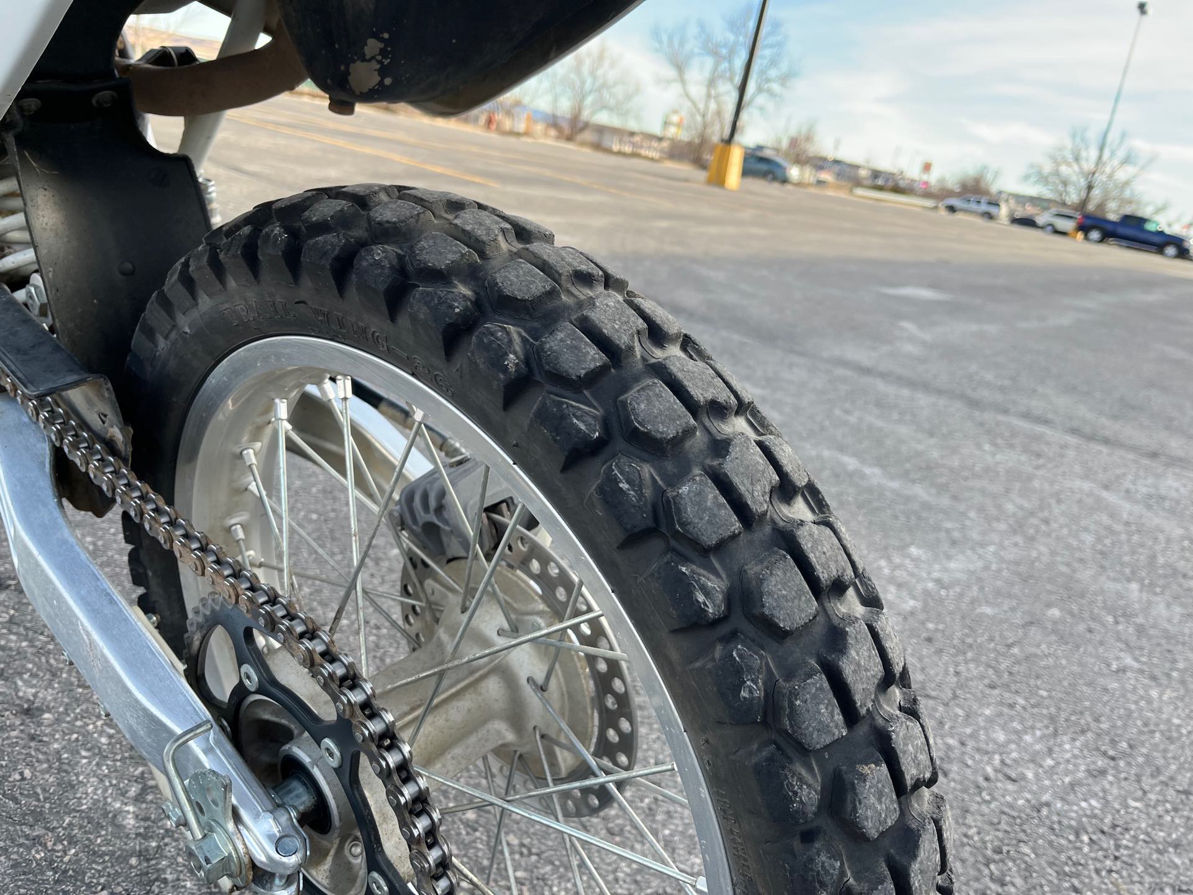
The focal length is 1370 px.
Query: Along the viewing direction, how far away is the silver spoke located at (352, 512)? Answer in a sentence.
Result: The silver spoke located at (352, 512) lies at roughly 777 mm from the camera.
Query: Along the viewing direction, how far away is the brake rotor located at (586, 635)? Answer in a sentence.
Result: The brake rotor located at (586, 635) lies at roughly 794 mm from the camera.
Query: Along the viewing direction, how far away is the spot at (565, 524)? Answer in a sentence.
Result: The spot at (565, 524) lies at roughly 706 mm from the camera.
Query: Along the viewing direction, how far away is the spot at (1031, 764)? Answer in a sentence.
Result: The spot at (1031, 764) lies at roughly 903 mm from the camera.
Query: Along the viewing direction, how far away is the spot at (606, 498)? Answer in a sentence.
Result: The spot at (606, 498) lies at roughly 698 mm from the camera.
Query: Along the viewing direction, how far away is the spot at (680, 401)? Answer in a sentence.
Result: The spot at (680, 401) lies at roughly 710 mm from the camera.
